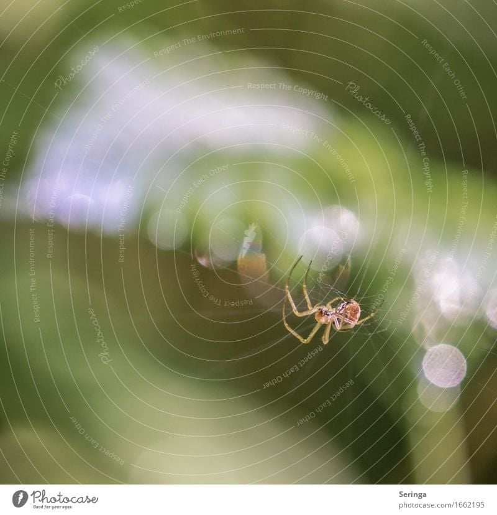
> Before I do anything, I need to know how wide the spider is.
Somewhere near 0.01 meters.
